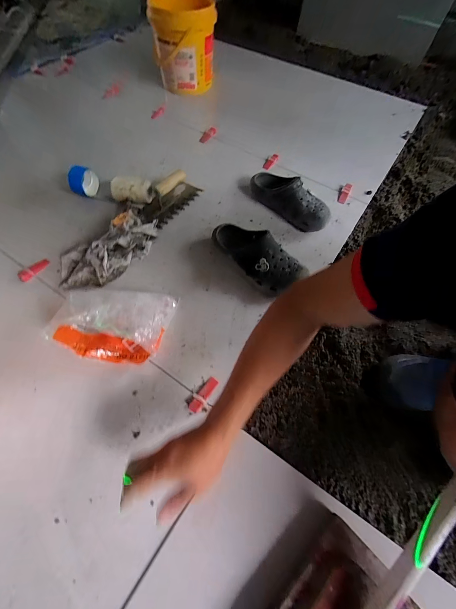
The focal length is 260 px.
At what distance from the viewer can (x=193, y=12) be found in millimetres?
869

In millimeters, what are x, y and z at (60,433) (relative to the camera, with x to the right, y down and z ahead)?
(-311, 241, 486)

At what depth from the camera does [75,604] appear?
0.383 m

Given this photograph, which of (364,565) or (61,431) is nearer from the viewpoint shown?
(364,565)

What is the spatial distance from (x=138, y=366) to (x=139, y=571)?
0.313 metres

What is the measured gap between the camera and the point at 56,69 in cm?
109.8

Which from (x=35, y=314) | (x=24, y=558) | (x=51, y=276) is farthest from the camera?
(x=51, y=276)

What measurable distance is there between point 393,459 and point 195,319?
465mm

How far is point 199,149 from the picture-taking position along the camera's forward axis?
933 mm

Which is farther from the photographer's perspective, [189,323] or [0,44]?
[0,44]

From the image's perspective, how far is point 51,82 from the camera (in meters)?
1.132

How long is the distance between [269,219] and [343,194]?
0.266 meters

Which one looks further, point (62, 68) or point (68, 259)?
point (62, 68)

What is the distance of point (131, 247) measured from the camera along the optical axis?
62.9 cm

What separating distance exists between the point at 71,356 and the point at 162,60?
112.0 cm

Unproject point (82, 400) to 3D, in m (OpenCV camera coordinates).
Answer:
(-0.286, 0.188, 0.511)

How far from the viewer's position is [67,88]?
1.156 metres

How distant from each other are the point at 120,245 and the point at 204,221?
23.3 centimetres

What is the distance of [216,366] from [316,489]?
10.79 inches

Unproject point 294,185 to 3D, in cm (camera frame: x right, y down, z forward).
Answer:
(17.9, -31.8, 70.1)

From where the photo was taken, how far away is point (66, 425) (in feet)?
1.612

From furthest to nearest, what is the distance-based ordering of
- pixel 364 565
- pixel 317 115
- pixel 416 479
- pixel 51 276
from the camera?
pixel 317 115 > pixel 51 276 > pixel 416 479 > pixel 364 565

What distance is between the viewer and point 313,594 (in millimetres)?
349
